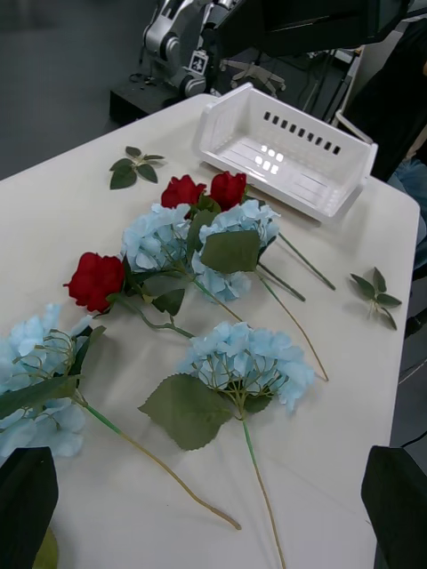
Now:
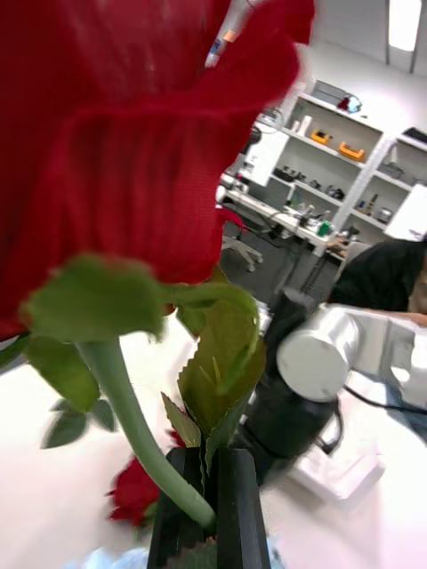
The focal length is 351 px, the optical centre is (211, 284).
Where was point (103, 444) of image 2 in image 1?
[150, 189]
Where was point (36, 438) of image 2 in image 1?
[103, 184]
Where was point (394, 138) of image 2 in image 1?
out of view
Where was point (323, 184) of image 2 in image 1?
out of view
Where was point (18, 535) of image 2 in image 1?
[108, 226]
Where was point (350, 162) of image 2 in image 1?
out of view
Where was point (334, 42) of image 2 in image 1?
out of view
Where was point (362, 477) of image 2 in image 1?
[346, 199]
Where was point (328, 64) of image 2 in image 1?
out of view
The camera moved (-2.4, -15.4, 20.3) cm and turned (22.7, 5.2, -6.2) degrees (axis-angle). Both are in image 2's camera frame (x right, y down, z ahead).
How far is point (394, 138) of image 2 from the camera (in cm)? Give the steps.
Match in image 1: out of view, so can't triangulate
Depth ~ 467.9 cm
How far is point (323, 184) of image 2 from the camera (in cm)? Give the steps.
Match in image 1: out of view, so can't triangulate
Depth ~ 515.1 cm
